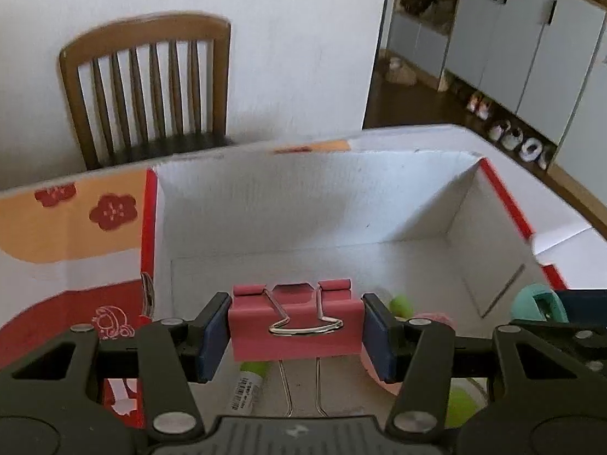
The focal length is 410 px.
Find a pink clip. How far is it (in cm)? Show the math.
Location: (286, 322)
Opposite edges: (294, 283), (298, 358)
Size in pixels = sqrt((298 - 294)^2 + (358 - 283)^2) = 75 px
Physical size: about 2.7 cm
Distance = focal length * physical size / size in pixels = 410 * 2.7 / 75 = 14.8 cm
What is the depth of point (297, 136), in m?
1.392
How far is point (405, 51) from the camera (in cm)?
281.0
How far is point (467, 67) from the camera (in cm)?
231.5
